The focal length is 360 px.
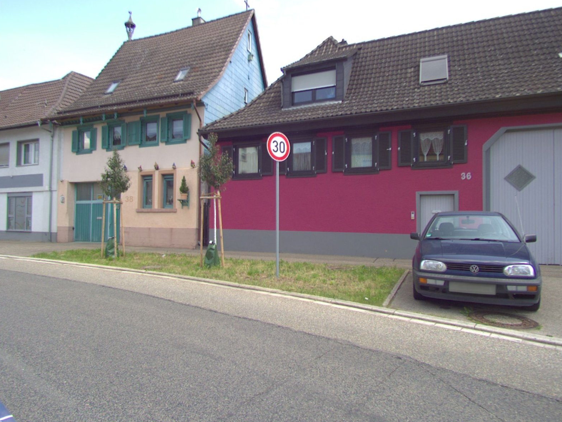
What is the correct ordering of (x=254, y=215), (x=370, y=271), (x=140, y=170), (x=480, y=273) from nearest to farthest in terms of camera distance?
1. (x=480, y=273)
2. (x=370, y=271)
3. (x=254, y=215)
4. (x=140, y=170)

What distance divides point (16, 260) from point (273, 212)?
8.79m

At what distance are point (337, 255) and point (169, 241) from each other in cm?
698

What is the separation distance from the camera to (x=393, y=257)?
1127 cm

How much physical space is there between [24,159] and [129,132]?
797 cm

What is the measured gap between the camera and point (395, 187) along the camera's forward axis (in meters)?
11.3

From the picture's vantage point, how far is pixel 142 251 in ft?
45.0

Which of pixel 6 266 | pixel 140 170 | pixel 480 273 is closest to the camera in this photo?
pixel 480 273

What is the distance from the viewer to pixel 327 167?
12.1 metres

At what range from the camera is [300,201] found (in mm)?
12491

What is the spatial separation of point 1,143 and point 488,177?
76.6 ft

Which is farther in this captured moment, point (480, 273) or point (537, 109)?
point (537, 109)

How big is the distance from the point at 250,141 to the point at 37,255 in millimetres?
8449

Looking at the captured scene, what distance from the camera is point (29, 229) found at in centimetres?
1816

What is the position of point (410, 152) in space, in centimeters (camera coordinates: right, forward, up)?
(395, 1115, 175)

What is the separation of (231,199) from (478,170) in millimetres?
8074

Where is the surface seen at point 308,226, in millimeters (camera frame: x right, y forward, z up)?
(942, 12335, -532)

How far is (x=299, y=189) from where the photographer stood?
12.5m

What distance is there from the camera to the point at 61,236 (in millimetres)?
17151

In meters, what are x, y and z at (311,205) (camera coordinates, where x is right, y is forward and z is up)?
(1.02, 12.34, 0.20)

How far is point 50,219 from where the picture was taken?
17.3 metres

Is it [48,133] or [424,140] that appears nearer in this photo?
[424,140]

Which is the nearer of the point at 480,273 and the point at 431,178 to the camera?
the point at 480,273
